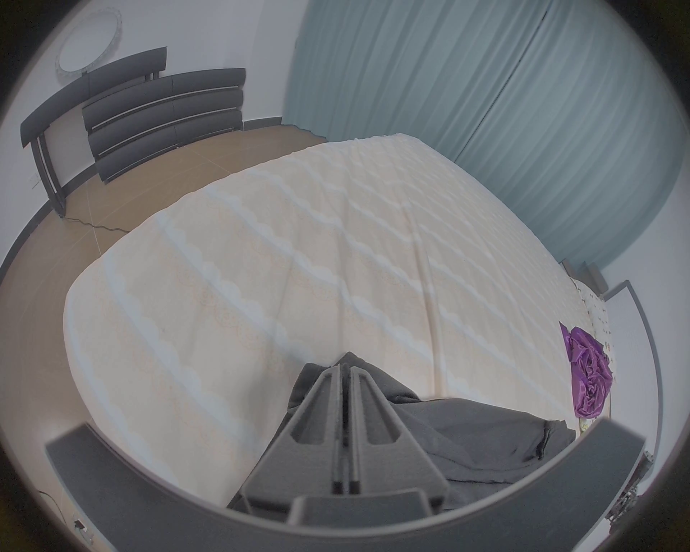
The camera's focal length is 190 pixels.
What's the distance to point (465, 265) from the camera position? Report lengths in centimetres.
30.2 centimetres
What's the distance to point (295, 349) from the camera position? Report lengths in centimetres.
14.9 centimetres
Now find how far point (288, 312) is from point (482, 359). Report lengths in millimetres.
255 millimetres
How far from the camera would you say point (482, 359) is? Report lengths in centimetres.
20.5 centimetres
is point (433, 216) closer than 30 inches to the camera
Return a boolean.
true
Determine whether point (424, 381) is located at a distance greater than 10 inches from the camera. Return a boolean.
false
